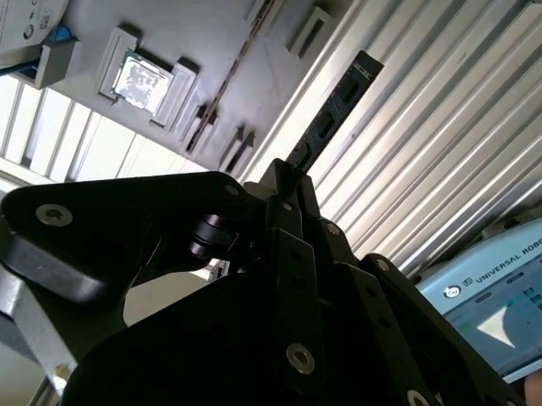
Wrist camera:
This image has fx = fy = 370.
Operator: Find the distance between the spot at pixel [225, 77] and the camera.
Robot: approx. 28.1 cm
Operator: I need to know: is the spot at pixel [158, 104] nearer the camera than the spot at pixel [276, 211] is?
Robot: nope
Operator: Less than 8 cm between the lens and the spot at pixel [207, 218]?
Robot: nope
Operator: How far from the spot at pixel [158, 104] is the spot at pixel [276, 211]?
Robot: approx. 20.9 cm
